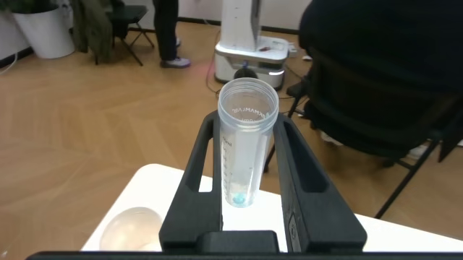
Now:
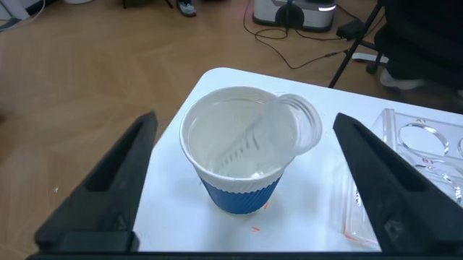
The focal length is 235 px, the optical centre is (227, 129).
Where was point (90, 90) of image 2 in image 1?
[54, 146]
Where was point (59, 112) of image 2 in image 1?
[19, 169]
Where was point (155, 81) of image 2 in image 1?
[121, 137]
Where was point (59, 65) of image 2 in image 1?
[24, 119]
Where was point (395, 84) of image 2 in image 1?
[331, 140]
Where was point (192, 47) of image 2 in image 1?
[158, 103]
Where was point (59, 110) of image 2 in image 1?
[19, 166]
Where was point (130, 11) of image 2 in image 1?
[102, 67]
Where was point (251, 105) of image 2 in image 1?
[144, 221]
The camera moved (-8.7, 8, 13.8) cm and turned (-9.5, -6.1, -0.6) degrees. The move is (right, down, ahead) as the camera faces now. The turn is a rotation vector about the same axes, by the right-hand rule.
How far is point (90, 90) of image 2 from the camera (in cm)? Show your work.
Same point in image 1: (54, 146)
Lens distortion: small
Without the rotation = (54, 146) rotated by (9.5, 6.1, 0.6) degrees = (90, 106)
Parallax in y = 106 − 90 = 16 px
Pixels from centre = 106 − 129 = -23 px
Depth = (focal length × move down − pixels from centre × move ahead) ÷ parallax = (235 × 8 − (-23) × 13.8) ÷ 16 = (1880 − (-317.4)) ÷ 16 = 2197.4 ÷ 16 = 137.3 cm
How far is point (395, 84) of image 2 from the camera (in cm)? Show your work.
Same point in image 1: (331, 140)
Lens distortion: small
Without the rotation = (331, 140) rotated by (9.5, 6.1, 0.6) degrees = (363, 102)
Parallax in x = 363 − 395 = -32 px
Pixels from centre = 363 − 227 = 136 px
Depth = (focal length × move right − pixels from centre × move ahead) ÷ parallax = (235 × (-8.7) − 136 × 13.8) ÷ (-32) = (-2044.5 − 1876.8) ÷ (-32) = -3921.3 ÷ (-32) = 122.5 cm
